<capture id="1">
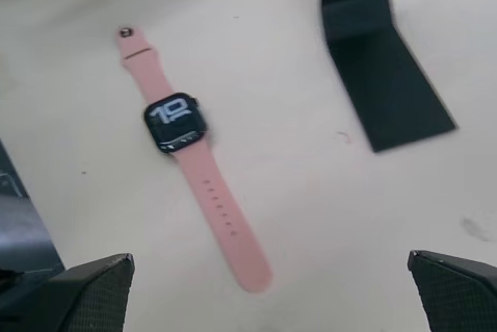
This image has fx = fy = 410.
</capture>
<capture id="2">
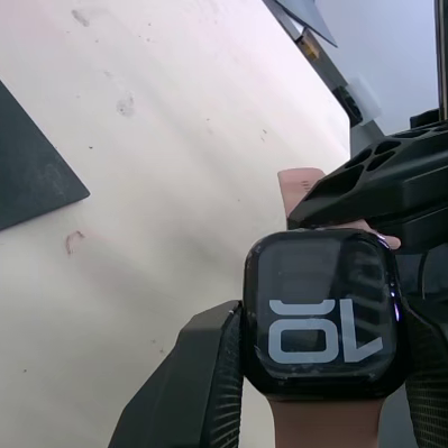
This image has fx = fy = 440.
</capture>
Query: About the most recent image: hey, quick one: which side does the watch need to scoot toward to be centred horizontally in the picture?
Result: left
